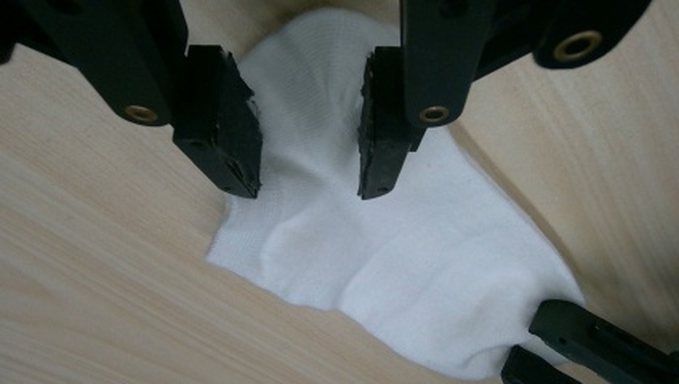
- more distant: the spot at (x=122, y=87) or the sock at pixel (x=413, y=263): sock at pixel (x=413, y=263)
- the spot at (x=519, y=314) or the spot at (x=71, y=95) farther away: spot at (x=519, y=314)
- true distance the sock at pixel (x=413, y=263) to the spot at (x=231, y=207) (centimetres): 7.4
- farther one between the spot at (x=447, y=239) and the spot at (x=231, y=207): spot at (x=447, y=239)
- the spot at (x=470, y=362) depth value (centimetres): 16.7
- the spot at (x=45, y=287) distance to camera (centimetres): 14.5
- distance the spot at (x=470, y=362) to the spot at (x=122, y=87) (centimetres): 17.8
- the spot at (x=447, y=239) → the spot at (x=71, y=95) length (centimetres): 13.6
